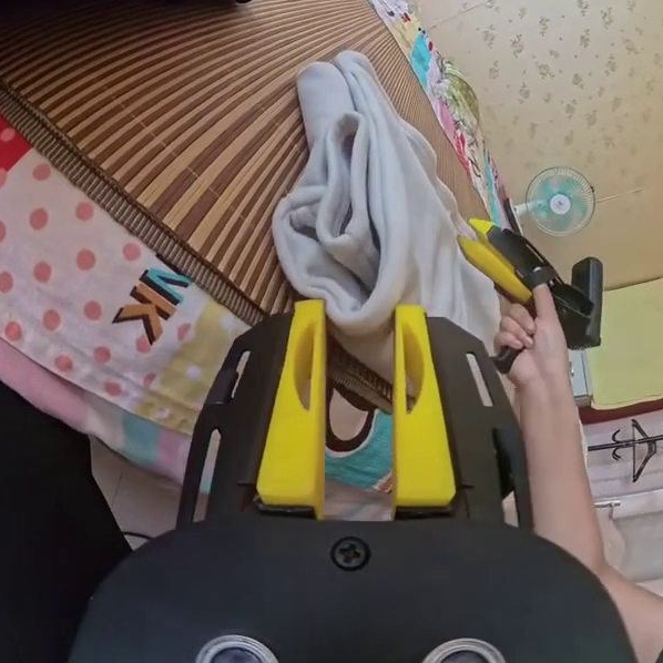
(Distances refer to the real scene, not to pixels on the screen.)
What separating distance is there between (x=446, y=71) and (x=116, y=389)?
1.719 m

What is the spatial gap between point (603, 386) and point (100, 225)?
112.47 inches

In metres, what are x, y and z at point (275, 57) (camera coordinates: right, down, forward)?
(-0.066, -0.277, 0.244)

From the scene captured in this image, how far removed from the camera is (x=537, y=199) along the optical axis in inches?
57.16

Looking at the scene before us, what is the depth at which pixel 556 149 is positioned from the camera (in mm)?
1363

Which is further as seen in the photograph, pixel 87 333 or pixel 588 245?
pixel 588 245

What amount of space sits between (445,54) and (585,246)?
1773 mm

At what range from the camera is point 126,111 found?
134 millimetres

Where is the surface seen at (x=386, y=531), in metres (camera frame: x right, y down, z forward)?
(0.009, 0.038, 0.052)

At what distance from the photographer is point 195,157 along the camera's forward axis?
0.557ft

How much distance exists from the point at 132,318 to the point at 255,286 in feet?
0.252

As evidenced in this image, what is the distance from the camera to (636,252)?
5.624 ft

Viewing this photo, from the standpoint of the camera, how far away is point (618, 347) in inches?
74.17

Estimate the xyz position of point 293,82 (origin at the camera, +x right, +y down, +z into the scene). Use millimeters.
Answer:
(-46, -252, 259)

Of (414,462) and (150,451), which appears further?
(150,451)

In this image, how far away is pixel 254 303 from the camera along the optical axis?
7.57 inches

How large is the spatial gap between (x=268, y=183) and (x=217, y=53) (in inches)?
5.18

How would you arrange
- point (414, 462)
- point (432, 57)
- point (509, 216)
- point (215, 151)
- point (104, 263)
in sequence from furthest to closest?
1. point (509, 216)
2. point (432, 57)
3. point (215, 151)
4. point (104, 263)
5. point (414, 462)

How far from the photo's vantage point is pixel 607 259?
6.183 feet

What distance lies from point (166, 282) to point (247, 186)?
0.091 meters

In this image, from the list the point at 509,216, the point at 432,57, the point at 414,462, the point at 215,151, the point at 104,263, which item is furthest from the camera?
the point at 509,216

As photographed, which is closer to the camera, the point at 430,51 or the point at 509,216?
the point at 430,51

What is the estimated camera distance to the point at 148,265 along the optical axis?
0.147 metres
